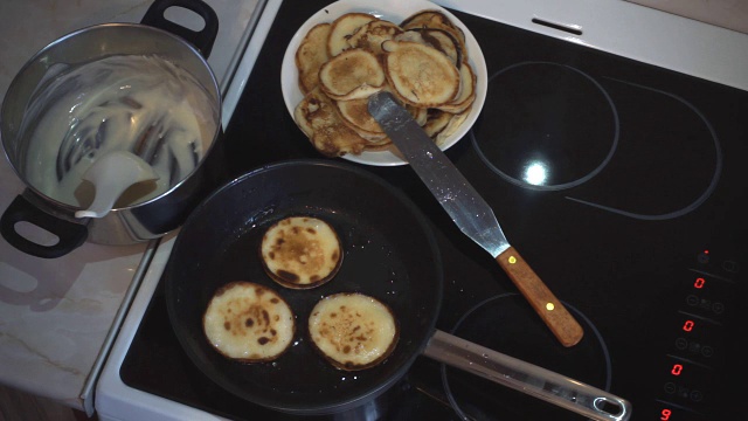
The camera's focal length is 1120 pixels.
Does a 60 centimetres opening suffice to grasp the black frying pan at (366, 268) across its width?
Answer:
Yes.
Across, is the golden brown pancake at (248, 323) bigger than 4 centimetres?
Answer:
Yes.
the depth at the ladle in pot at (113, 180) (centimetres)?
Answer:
Its depth is about 114.2 centimetres.
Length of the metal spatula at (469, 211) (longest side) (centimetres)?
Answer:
I'd put the metal spatula at (469, 211) at 33.8 centimetres.
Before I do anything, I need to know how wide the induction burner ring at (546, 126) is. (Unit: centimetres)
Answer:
Approximately 16.2 centimetres.
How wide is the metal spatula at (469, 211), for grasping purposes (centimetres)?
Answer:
Looks like 3.9 centimetres.
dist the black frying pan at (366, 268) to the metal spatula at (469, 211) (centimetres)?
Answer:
Just about 12.8 centimetres.
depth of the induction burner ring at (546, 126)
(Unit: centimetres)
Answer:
Depth: 127.5 centimetres.
